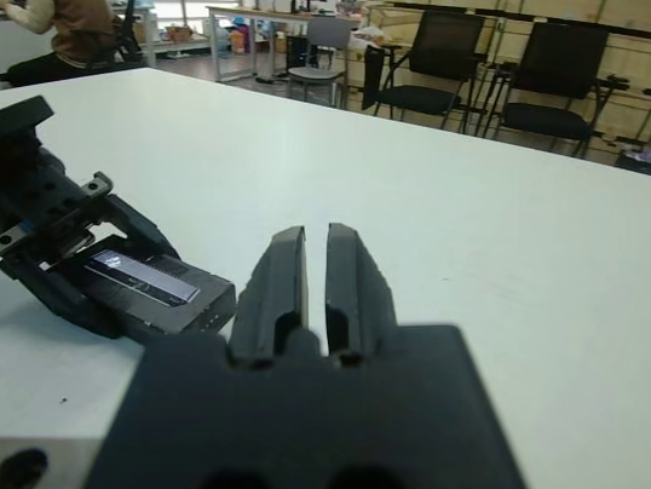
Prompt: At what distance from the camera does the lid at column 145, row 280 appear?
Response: 222 millimetres.

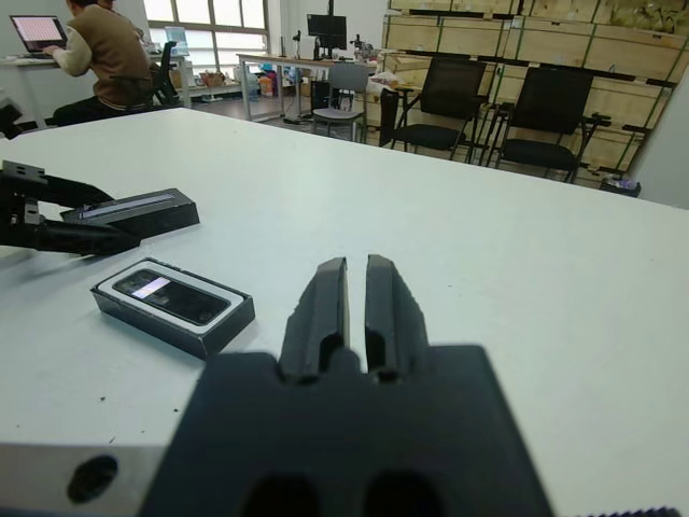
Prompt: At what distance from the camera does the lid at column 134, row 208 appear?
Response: 327 millimetres.

